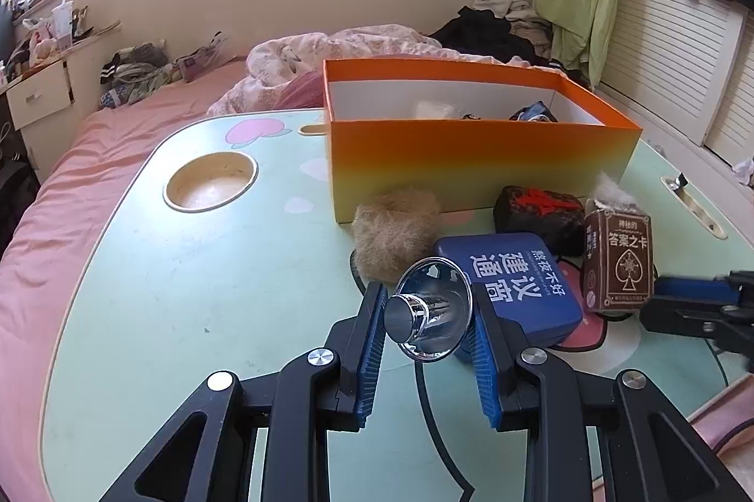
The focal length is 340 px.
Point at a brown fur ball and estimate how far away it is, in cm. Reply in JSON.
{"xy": [395, 231], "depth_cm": 15.9}
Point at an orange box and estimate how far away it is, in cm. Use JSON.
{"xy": [480, 160], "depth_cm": 18.9}
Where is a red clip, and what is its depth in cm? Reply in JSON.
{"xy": [542, 201], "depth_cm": 18.8}
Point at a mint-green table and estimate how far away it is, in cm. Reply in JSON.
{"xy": [207, 307], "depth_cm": 13.5}
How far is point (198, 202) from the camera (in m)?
0.197
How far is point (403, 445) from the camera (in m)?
0.104
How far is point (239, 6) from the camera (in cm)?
92.3
